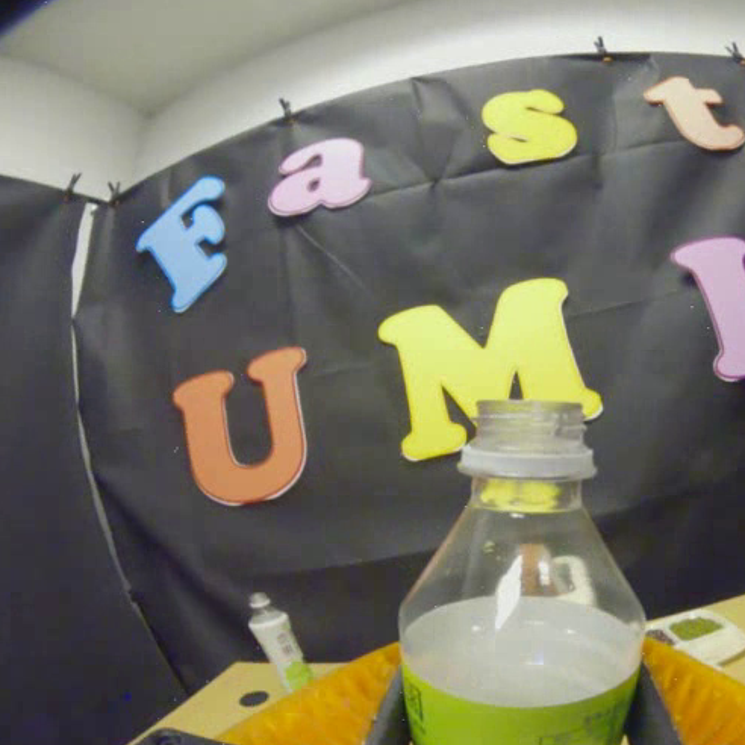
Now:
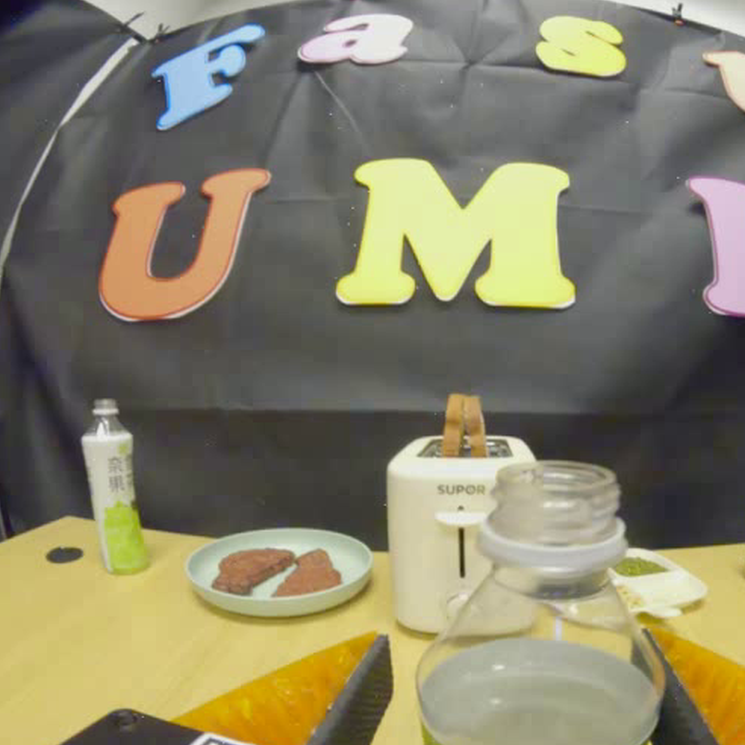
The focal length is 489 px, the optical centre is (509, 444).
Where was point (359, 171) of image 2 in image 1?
[381, 330]
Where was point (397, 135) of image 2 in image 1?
[400, 282]
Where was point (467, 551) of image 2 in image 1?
hidden
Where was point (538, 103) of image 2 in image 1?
[513, 209]
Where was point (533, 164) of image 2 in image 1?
[531, 280]
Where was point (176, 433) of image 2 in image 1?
[307, 583]
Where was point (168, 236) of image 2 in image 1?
[238, 425]
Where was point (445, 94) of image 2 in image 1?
[426, 224]
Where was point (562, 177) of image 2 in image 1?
[560, 286]
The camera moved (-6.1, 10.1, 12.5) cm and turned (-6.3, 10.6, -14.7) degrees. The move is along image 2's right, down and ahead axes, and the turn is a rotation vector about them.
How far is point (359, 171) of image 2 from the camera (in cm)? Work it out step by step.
Same point in image 1: (381, 330)
Lens distortion: too large to triangulate
Estimated depth ≈ 62.0 cm
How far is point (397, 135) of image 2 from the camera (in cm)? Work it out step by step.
Same point in image 1: (400, 282)
Lens distortion: too large to triangulate
Estimated depth ≈ 62.3 cm
